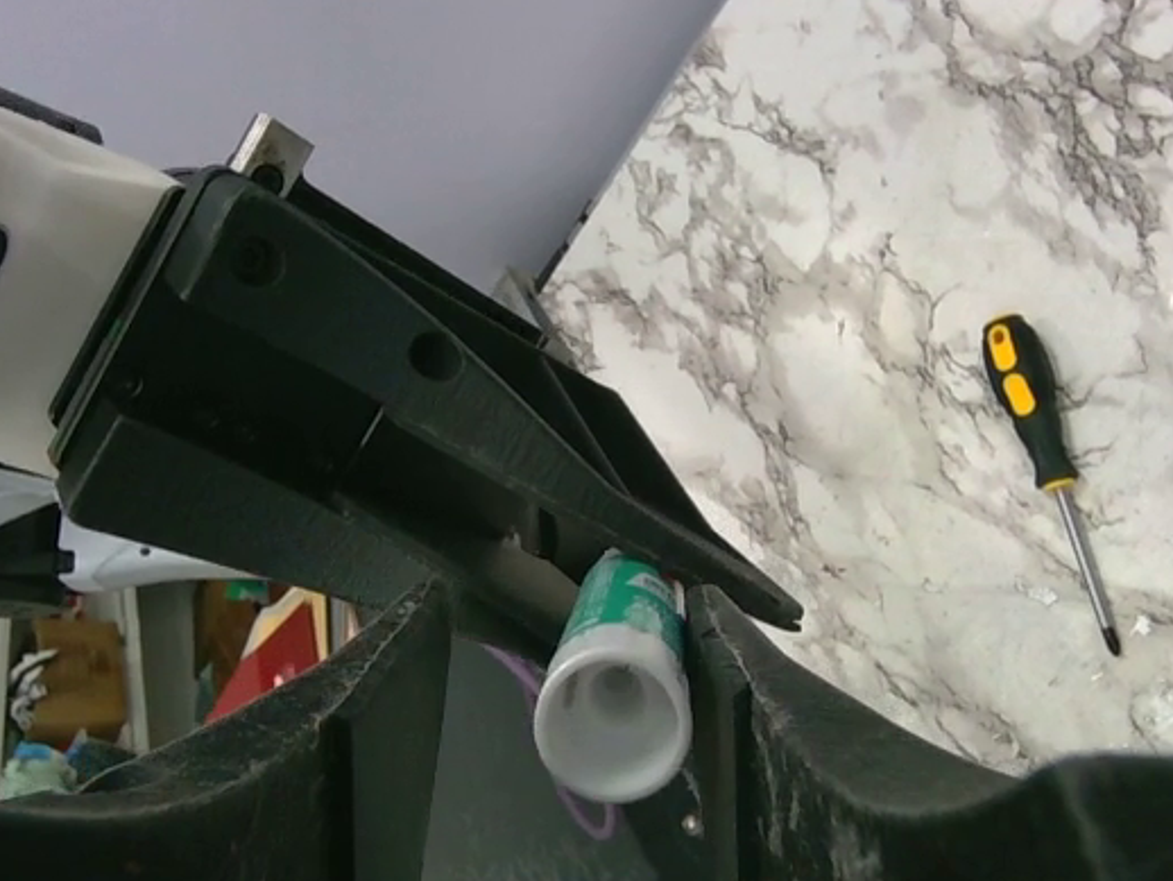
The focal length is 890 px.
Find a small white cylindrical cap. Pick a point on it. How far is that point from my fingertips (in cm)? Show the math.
Where the fingertips would meet: pixel (565, 601), depth ≈ 14.9 cm
Small white cylindrical cap: pixel (610, 716), depth ≈ 13.0 cm
Forward = object depth - fingertip depth = 13.0 - 14.9 = -1.9 cm
Right of the fingertips ≈ 0.7 cm
Down from the fingertips ≈ 1.5 cm
Distance = √(forward² + right² + down²) = √((-1.9)² + 0.7² + 1.5²) = 2.5 cm
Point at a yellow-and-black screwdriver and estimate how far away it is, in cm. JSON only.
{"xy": [1017, 365], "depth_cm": 39.5}
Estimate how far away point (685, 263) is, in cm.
61.2
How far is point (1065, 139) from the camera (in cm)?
41.9
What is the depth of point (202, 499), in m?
0.15
